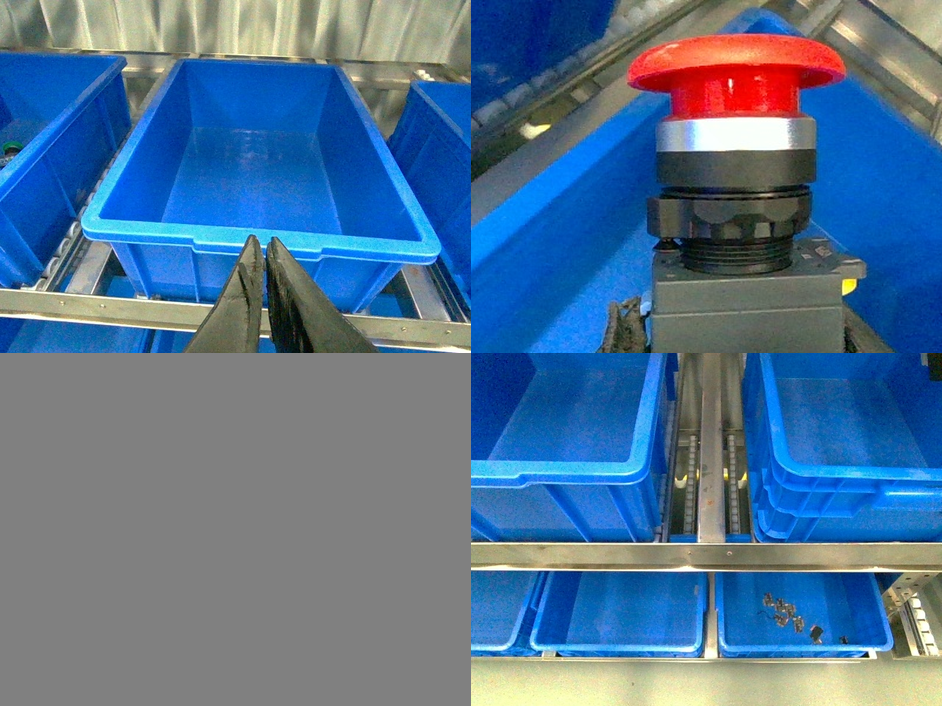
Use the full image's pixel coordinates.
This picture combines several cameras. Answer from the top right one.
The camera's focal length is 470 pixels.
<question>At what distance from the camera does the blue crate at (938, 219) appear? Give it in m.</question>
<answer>0.466 m</answer>
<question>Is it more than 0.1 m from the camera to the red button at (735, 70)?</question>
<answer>no</answer>
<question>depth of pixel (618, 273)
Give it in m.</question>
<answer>0.413 m</answer>
